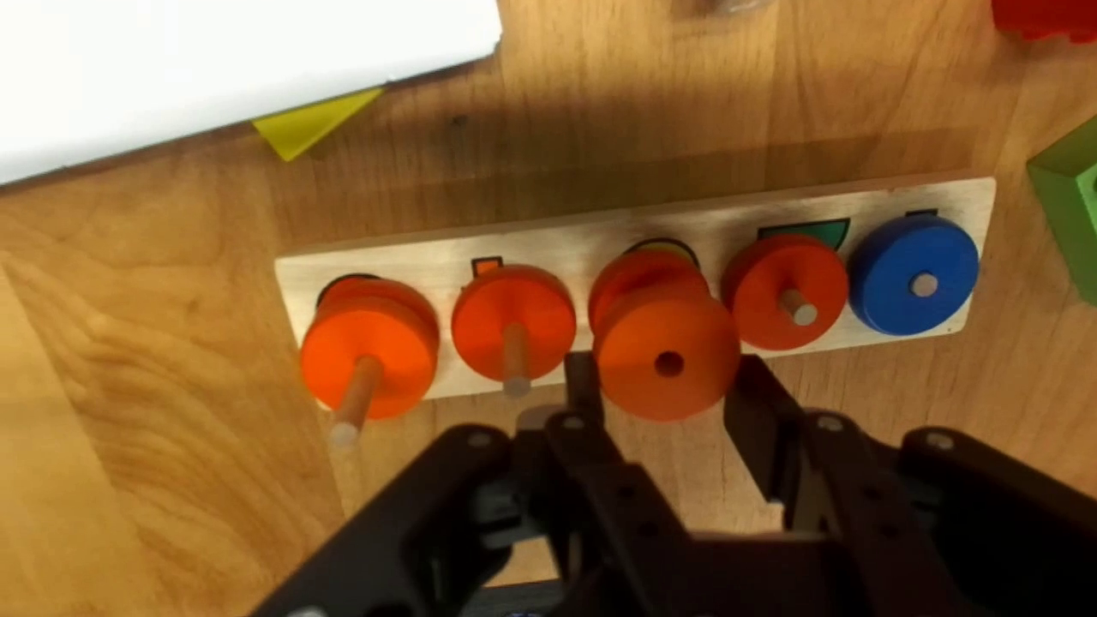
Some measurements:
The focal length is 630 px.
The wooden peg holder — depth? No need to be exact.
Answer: Somewhere near 181mm.
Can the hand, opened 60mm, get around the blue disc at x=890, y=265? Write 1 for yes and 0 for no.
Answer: 1
